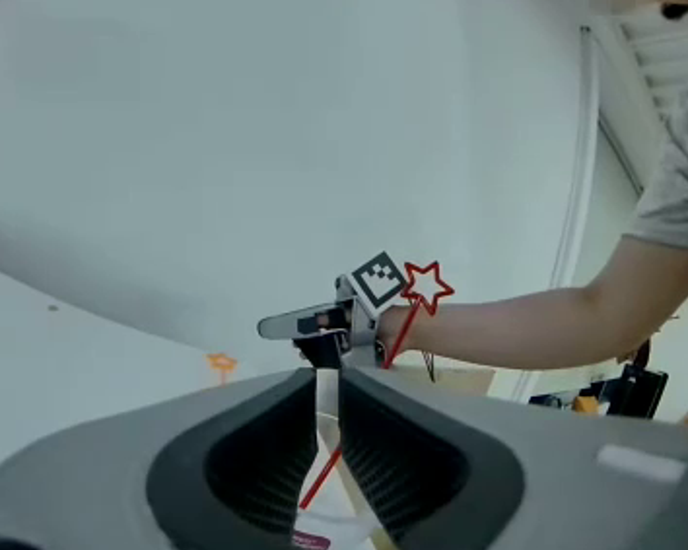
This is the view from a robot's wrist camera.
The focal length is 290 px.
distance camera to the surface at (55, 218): 39.1 cm.
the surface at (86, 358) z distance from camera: 26.2 cm.
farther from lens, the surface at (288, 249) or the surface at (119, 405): The surface at (288, 249).
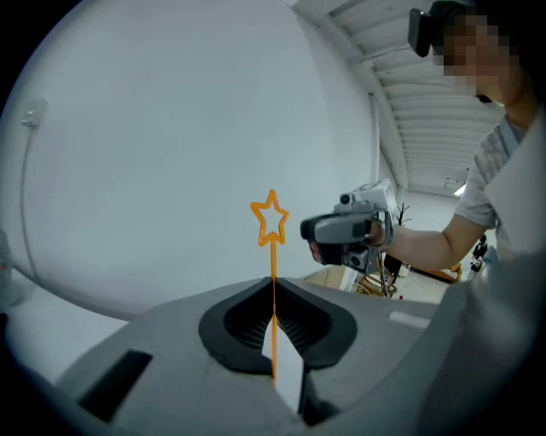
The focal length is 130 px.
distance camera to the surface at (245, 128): 34.0 cm.
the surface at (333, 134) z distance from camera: 57.5 cm.
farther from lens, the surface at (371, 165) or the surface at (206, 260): The surface at (371, 165).
